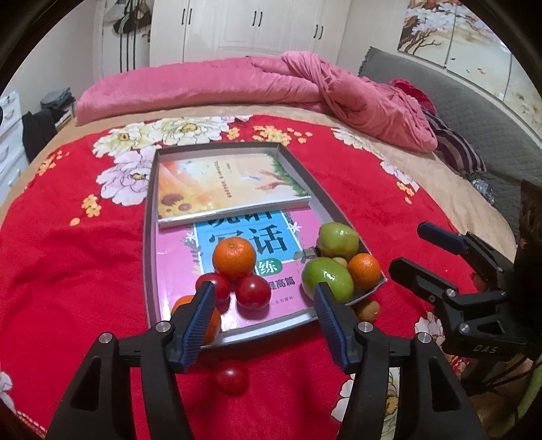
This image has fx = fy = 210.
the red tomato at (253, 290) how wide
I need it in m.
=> Looks like 0.030 m.
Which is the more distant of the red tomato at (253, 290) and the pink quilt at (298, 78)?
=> The pink quilt sits farther back.
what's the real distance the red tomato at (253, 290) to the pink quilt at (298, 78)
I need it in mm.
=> Approximately 812 mm.
